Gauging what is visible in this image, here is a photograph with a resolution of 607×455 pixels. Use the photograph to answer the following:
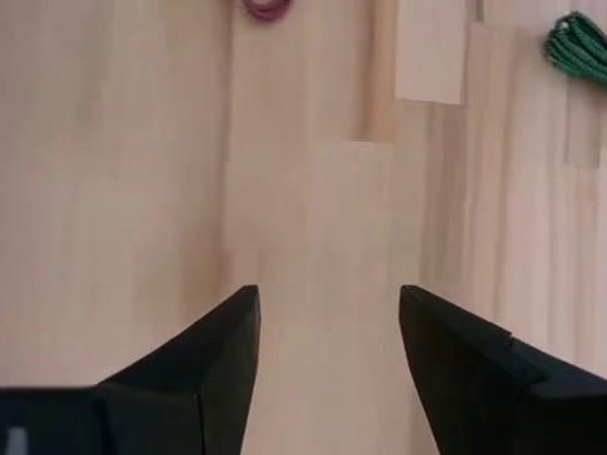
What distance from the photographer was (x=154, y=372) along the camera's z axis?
0.060m

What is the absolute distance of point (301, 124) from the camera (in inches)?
8.92

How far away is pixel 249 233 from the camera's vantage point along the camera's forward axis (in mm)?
221

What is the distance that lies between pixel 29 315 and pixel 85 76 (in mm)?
124

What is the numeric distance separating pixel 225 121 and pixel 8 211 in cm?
11.8

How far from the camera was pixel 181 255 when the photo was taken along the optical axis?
214 millimetres

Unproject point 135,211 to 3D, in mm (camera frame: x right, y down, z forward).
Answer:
(-87, -8, 211)

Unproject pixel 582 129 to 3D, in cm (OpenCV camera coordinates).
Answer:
(17.5, -6.2, 25.9)

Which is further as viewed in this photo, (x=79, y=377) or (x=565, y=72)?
(x=565, y=72)

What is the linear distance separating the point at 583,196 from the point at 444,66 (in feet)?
0.397

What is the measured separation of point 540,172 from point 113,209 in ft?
0.817

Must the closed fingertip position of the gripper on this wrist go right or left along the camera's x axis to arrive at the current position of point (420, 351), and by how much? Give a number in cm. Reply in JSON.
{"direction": "right", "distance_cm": 1.8}

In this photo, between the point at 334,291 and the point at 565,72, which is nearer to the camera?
the point at 334,291

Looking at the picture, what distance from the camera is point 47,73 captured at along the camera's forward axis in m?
0.204

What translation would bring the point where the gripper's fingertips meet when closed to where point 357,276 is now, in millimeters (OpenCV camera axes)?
(21, 8, 122)

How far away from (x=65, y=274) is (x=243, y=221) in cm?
9.4

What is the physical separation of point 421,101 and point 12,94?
0.218 m

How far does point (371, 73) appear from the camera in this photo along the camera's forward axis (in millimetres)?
234

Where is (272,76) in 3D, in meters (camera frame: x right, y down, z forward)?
(-0.017, -0.083, 0.224)

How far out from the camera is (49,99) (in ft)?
0.669

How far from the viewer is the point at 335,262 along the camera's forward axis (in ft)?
0.752

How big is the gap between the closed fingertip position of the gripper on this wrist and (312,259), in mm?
118

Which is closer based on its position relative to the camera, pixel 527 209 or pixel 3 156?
pixel 3 156

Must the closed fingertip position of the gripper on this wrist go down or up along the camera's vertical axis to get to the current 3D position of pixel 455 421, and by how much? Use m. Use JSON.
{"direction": "down", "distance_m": 0.018}

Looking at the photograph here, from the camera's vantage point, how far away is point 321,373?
0.227 m
